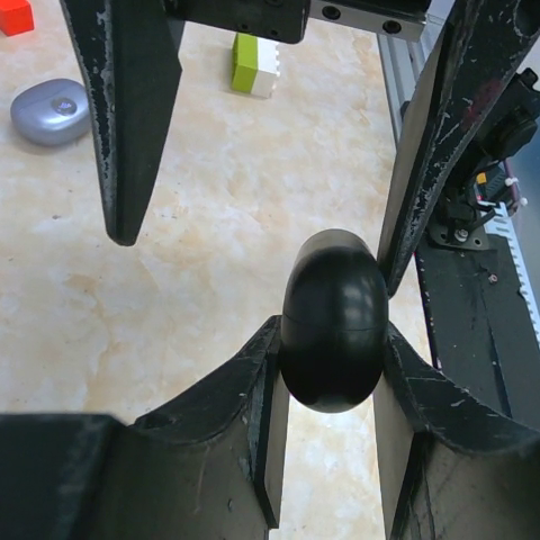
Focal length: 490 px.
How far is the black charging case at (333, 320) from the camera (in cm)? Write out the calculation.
True span ≈ 2.3 cm
Edges: (282, 314), (386, 328)
Span in pixels = √((386 − 282)² + (328 − 314)²) = 105 px
Distance = focal length × true span / span in pixels = 490 × 2.3 / 105 = 10.7 cm
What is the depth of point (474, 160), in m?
0.48
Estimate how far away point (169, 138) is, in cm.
42.7
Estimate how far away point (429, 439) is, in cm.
6.3
